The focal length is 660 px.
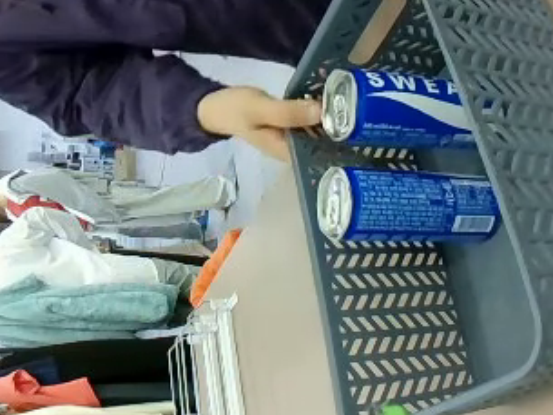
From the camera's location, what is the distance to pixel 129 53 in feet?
2.46

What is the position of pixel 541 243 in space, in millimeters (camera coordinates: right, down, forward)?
(148, 19, 349)

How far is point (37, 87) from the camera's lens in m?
0.73

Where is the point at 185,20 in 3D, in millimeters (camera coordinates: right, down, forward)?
(-94, -200, 682)

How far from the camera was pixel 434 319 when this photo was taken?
1.819 feet

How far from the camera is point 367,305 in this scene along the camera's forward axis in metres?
0.53

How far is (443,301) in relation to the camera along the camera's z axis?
0.57 m

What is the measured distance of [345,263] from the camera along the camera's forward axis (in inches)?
21.27

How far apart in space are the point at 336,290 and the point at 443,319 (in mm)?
106

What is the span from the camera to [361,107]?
0.49m

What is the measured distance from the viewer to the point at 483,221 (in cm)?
53.1

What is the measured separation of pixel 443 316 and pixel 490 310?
0.04 m

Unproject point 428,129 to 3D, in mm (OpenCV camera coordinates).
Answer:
(123, -62, 519)

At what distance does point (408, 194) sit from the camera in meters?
0.51
